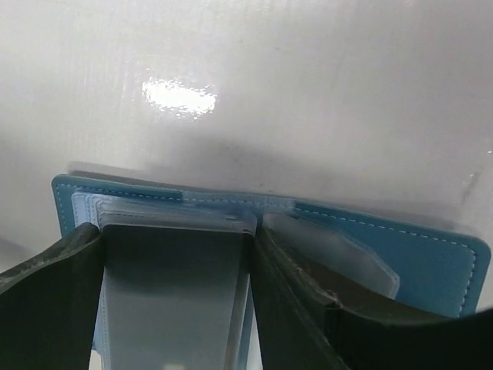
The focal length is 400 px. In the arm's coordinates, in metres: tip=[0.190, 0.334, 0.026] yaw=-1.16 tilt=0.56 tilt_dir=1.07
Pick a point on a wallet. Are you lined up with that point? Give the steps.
Wallet: at (425, 269)
Spot straight below the gripper: (182, 234)
Offset right in the image ≈ 0.083 m
Offset up in the image ≈ 0.000 m
Image right, in the arm's axes = (cos(yaw), sin(yaw)) = (cos(-1.16), sin(-1.16)) = (0.399, -0.917)
Image up, in the arm's axes = (-sin(yaw), cos(yaw)) = (0.917, 0.399)
Move = offset right * image right + offset up * image up = 0.083 * (0.399, -0.917) + 0.000 * (0.917, 0.399) = (0.033, -0.076) m
Target = tip + move = (0.190, 0.334) + (0.033, -0.076) = (0.223, 0.258) m
Distance to move = sqrt(0.033^2 + (-0.076)^2) = 0.083 m
Lined up (within 0.02 m)? 0.083 >= 0.02, so no
